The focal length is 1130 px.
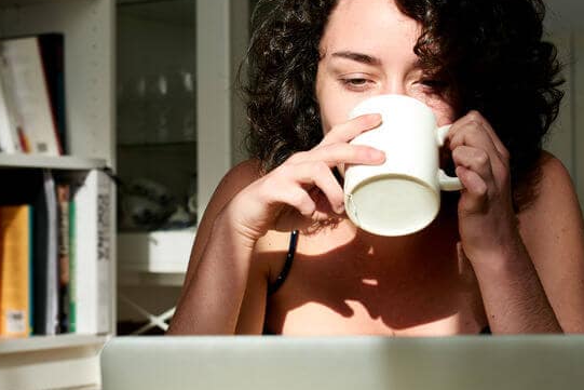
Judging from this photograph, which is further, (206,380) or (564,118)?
(564,118)

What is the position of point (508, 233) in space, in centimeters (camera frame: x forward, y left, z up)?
(85, -16, -3)

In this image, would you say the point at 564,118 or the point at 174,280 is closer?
the point at 174,280

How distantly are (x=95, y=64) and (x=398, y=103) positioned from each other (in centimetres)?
177

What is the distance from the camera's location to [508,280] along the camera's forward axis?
0.86 meters

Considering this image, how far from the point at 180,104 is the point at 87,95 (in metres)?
0.24

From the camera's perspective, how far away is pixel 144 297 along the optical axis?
9.07ft

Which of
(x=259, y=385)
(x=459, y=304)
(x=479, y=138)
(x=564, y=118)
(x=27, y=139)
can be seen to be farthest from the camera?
(x=564, y=118)

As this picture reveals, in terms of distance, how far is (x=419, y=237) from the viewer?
1.05 meters

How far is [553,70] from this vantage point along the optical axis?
1.10 m

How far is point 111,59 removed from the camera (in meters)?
2.44

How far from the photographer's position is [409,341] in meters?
0.42

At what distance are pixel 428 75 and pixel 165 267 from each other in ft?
5.58

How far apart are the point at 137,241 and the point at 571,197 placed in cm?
166

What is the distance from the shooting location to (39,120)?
240 centimetres

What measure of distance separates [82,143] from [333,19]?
1543 mm

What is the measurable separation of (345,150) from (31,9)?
6.44 feet

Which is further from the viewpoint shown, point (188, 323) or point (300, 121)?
point (300, 121)

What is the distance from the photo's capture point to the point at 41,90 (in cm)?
240

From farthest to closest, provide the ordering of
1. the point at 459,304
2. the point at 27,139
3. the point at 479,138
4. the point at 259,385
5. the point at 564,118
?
the point at 564,118 > the point at 27,139 > the point at 459,304 > the point at 479,138 > the point at 259,385

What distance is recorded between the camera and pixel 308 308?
1016mm

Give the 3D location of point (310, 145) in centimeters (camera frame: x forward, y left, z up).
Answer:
(112, -2, 5)

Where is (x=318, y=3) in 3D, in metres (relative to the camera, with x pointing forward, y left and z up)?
(1.07, -0.03, 0.18)
